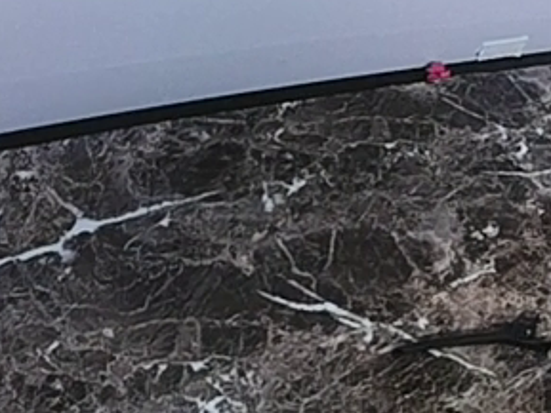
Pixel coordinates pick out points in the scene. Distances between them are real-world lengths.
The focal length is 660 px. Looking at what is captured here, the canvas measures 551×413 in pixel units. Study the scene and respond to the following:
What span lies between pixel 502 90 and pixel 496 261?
209 mm

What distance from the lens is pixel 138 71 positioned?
0.513 metres

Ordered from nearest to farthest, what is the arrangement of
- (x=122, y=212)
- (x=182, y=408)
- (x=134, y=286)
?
(x=182, y=408), (x=134, y=286), (x=122, y=212)

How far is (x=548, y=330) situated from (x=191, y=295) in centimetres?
25.9

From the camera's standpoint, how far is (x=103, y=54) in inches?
19.16

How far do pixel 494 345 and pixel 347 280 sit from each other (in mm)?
115

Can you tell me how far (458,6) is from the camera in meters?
0.587

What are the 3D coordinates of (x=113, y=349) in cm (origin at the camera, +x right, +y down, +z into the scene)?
(-10.3, 9.1, 40.1)

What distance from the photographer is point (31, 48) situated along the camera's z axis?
1.494 ft

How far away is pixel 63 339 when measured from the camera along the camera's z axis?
399mm

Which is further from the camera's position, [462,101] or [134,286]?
[462,101]

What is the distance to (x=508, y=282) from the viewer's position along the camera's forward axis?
1.550ft

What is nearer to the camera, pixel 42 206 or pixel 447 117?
pixel 42 206

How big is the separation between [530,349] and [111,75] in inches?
15.06

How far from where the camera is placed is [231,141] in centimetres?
51.9

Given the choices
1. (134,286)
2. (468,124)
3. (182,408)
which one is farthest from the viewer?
(468,124)

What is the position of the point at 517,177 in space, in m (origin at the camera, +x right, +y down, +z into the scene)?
(0.210, -0.023, 0.542)

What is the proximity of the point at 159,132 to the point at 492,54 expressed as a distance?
37.1 cm

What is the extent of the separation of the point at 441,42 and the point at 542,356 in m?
0.329

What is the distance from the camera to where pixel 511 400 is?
0.414m

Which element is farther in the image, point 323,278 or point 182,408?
point 323,278

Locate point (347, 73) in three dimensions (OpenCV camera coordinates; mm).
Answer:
(68, -125, 605)

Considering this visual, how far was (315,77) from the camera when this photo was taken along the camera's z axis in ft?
1.955
